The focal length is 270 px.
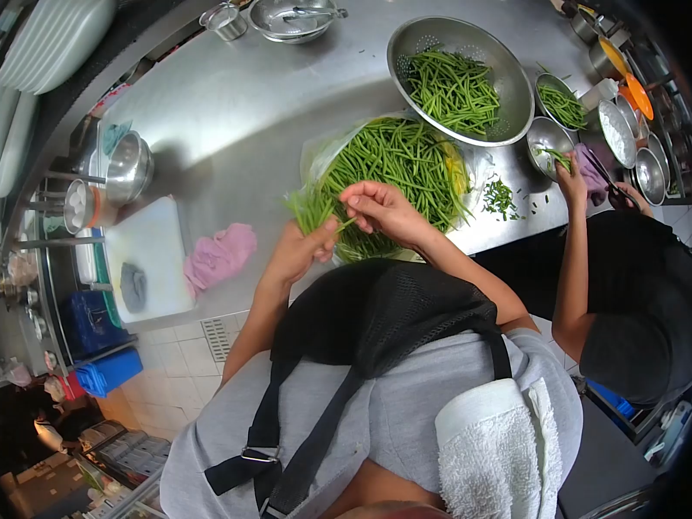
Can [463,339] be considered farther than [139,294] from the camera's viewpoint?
No

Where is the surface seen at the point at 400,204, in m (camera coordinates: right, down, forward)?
(0.078, -0.077, 0.369)

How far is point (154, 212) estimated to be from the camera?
657 millimetres

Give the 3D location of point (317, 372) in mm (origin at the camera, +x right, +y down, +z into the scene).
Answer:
(-24, 102, 224)

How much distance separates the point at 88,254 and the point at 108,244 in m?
1.403

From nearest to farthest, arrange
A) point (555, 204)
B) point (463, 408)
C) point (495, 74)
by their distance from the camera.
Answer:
point (463, 408) < point (495, 74) < point (555, 204)

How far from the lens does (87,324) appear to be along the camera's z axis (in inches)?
50.23

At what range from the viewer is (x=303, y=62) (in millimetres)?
595

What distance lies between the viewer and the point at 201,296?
2.175 feet

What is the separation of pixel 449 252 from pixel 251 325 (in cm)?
33.1

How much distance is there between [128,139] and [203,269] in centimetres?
54.8

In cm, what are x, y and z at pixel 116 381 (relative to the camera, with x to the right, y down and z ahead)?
(-206.5, 113.4, 155.7)

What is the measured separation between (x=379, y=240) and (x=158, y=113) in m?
0.899

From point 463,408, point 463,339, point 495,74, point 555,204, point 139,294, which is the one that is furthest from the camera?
point 139,294

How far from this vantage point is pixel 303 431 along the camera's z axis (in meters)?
0.167

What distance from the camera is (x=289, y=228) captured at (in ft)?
1.298

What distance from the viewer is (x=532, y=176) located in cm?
53.5

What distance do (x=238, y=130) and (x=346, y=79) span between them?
0.321 m

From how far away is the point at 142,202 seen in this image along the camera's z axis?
0.660 m

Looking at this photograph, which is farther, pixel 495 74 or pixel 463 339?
pixel 495 74

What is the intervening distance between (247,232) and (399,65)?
21.59 inches

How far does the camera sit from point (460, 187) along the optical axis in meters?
0.523

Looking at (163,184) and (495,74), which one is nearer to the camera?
(495,74)
